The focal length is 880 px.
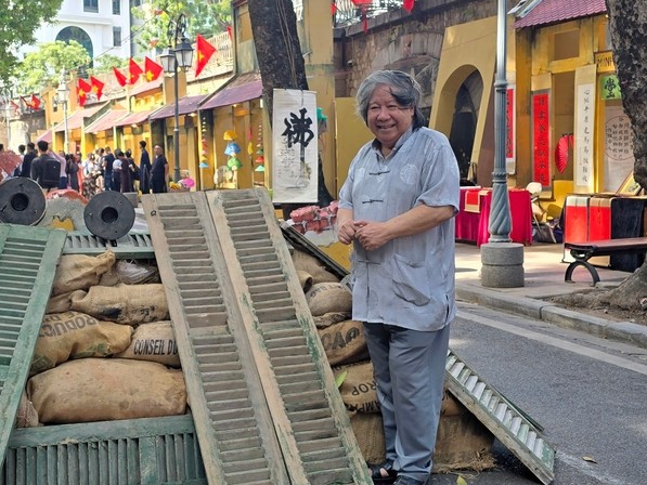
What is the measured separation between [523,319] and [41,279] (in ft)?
19.2

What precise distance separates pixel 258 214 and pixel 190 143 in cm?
2669

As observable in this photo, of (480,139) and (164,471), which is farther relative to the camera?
(480,139)

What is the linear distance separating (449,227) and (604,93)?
11.0m

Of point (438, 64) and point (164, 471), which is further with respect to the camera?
point (438, 64)

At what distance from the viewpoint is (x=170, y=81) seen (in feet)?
101

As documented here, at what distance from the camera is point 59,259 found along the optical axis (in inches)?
173

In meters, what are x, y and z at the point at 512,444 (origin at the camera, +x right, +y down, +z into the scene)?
(0.84, 0.91, 4.15)

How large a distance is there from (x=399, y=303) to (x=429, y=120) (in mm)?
15304

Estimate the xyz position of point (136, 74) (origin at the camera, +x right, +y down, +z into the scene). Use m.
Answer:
(-7.53, -6.79, 34.81)

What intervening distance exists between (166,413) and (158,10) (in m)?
38.4

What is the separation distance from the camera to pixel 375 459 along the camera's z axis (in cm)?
424

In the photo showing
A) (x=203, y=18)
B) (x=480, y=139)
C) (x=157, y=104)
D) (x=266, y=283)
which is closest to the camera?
(x=266, y=283)

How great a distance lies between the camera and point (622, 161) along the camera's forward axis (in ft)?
47.8

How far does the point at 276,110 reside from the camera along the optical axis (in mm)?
12062

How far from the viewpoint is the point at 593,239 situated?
1275cm

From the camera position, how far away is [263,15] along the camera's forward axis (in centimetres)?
1379

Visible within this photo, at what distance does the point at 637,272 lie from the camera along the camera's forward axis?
8732 mm

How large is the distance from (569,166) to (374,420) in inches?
487

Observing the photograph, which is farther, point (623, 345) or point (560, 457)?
point (623, 345)

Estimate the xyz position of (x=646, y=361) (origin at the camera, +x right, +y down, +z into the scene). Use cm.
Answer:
(242, 89, 705)

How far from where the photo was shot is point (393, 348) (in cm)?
389

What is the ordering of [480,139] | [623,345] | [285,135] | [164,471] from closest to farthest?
[164,471], [623,345], [285,135], [480,139]
